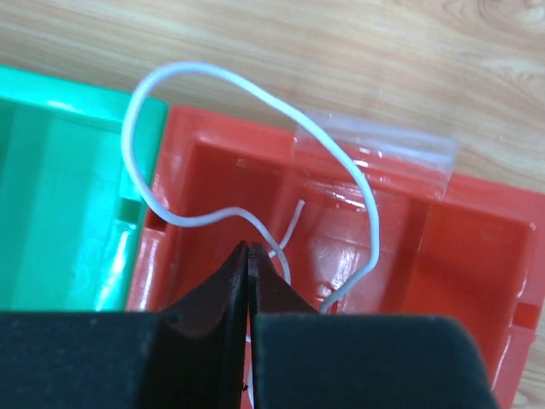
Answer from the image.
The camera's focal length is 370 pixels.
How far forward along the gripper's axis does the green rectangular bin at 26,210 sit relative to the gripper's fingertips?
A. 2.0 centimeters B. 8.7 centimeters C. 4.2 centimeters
C
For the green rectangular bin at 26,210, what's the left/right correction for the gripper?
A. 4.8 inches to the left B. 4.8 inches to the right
A
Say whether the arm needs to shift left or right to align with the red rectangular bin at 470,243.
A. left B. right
B
